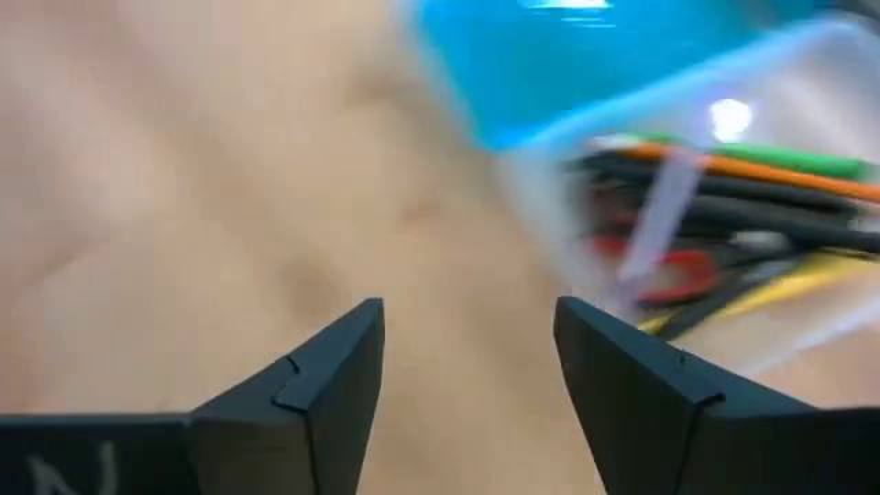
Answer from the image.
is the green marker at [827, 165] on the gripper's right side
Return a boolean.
True
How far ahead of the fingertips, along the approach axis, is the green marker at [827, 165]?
Roughly 14 cm.
